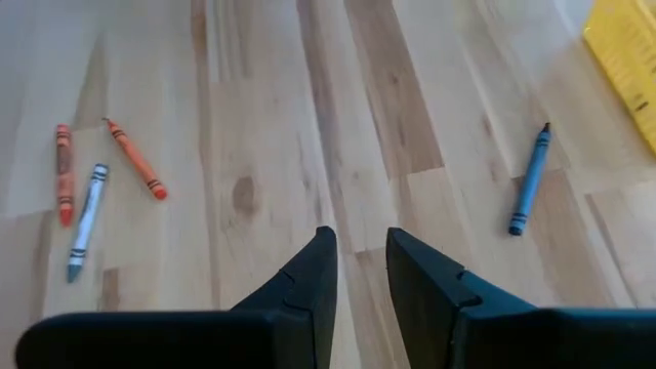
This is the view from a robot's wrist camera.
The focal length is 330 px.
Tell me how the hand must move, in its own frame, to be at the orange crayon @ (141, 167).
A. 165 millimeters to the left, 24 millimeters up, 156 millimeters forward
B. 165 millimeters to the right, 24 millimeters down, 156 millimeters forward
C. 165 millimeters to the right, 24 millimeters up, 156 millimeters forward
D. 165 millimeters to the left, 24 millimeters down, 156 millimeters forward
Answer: D
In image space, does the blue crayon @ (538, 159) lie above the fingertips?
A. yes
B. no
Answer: A
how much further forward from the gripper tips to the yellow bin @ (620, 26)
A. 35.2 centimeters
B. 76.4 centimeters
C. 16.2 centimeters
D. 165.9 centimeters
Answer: C
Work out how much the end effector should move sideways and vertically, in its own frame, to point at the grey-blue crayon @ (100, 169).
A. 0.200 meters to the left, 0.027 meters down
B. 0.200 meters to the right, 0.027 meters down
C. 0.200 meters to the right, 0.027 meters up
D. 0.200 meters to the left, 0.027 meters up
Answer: A
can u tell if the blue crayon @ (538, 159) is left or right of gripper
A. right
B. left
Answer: A
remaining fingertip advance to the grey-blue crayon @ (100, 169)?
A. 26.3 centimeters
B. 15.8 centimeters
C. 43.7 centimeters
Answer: B
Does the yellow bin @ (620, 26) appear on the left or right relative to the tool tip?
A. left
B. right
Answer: B
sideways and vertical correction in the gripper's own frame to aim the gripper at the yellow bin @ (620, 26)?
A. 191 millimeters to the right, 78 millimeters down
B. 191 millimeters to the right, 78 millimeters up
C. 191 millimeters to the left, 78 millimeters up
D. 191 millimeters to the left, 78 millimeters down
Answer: B
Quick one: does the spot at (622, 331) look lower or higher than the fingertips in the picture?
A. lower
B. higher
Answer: A
